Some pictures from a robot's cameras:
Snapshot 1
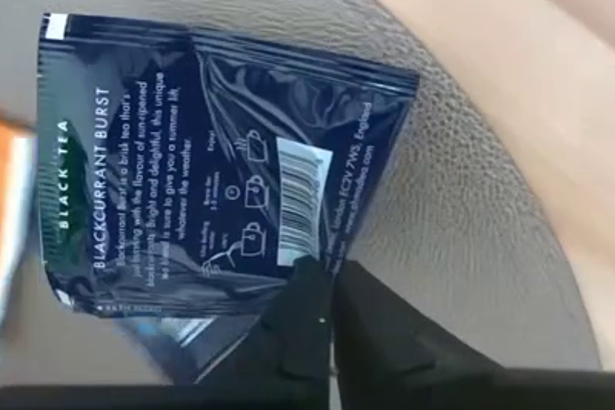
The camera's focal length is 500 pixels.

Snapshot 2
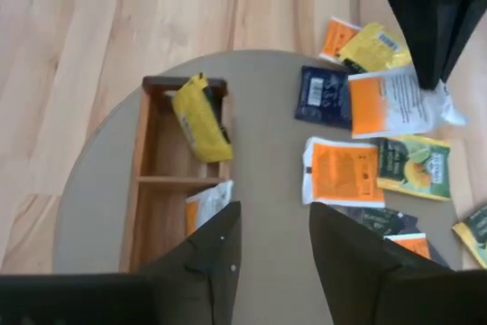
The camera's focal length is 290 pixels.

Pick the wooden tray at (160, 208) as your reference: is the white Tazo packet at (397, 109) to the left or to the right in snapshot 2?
Right.

